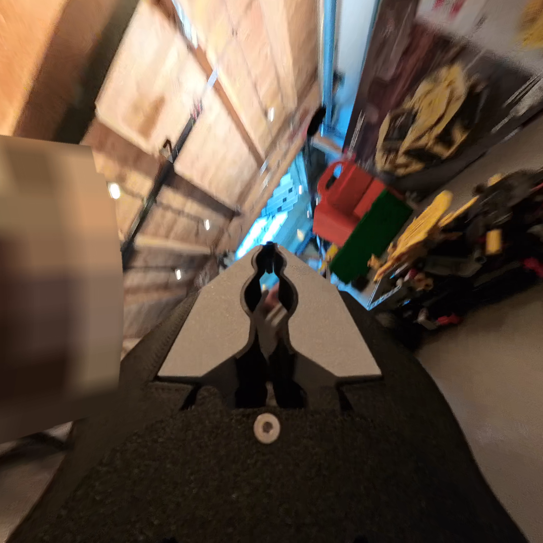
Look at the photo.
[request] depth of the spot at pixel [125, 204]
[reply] 3.087 meters
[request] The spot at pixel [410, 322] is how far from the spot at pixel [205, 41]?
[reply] 3.448 meters
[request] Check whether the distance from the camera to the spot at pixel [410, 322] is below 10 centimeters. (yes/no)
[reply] no
